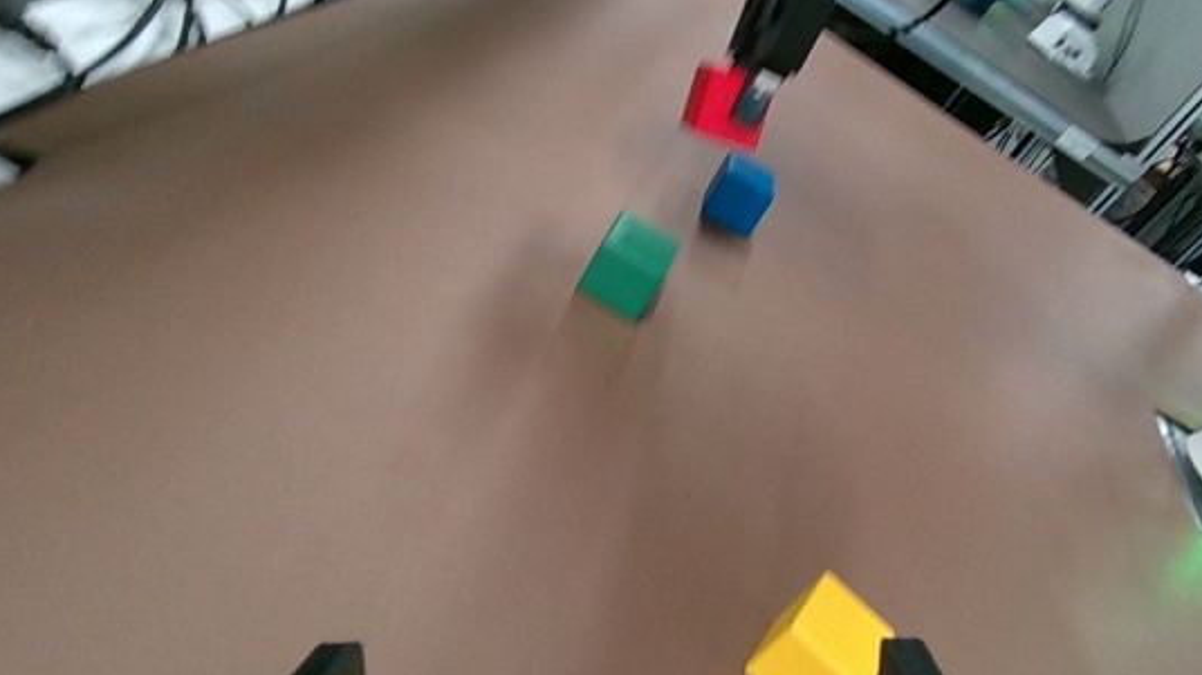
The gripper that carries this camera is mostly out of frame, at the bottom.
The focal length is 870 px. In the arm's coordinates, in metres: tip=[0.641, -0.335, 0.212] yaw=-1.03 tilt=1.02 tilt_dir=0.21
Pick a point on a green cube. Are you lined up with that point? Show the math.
Green cube: pixel (626, 265)
Spot straight below the gripper: below the image
Offset right in the image ~ 0.071 m
Offset up in the image ~ 0.391 m
Image right, in the arm's axes = (cos(yaw), sin(yaw)) = (cos(-1.03), sin(-1.03)) = (0.515, -0.857)
Image up, in the arm's axes = (-sin(yaw), cos(yaw)) = (0.857, 0.515)
Move = offset right * image right + offset up * image up = 0.071 * (0.515, -0.857) + 0.391 * (0.857, 0.515) = (0.372, 0.141) m
Target = tip + move = (0.641, -0.335) + (0.372, 0.141) = (1.013, -0.194) m
Length of the move = sqrt(0.372**2 + 0.141**2) = 0.398 m
Lined up (within 0.02 m)? 0.398 >= 0.02, so no
